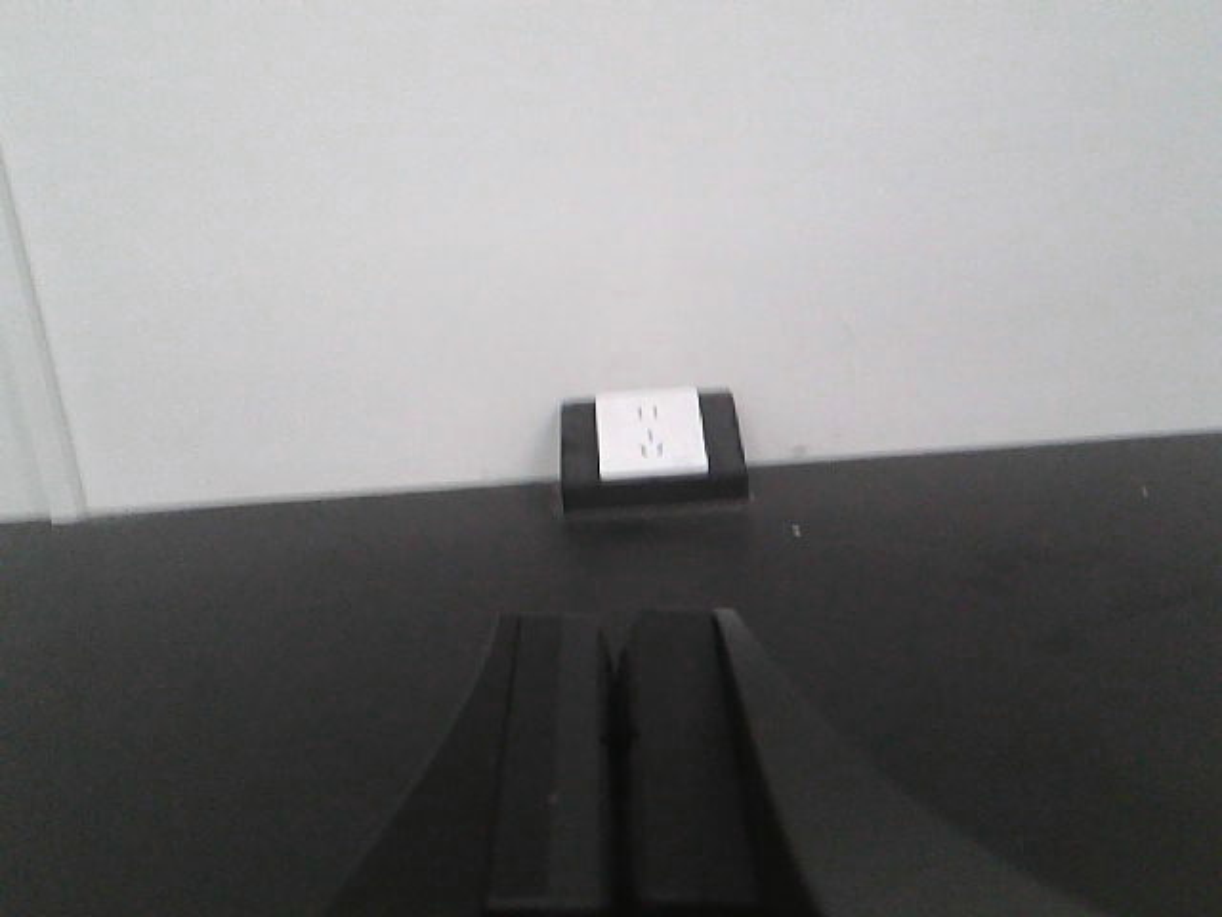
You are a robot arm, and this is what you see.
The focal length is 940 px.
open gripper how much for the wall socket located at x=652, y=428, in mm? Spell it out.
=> eighty-three millimetres
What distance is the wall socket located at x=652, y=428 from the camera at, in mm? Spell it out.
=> seven hundred forty-five millimetres
